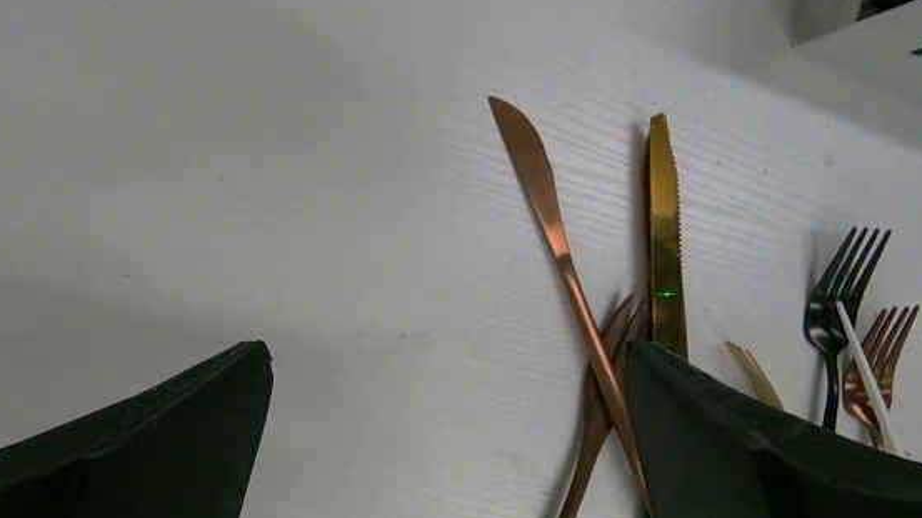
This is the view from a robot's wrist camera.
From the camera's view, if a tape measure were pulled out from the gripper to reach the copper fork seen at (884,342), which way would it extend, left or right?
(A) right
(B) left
A
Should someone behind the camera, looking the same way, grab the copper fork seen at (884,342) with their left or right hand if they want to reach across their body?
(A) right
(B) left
B
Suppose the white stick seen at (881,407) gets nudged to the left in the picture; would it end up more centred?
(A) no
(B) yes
B
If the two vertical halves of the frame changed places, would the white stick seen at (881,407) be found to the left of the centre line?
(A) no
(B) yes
B
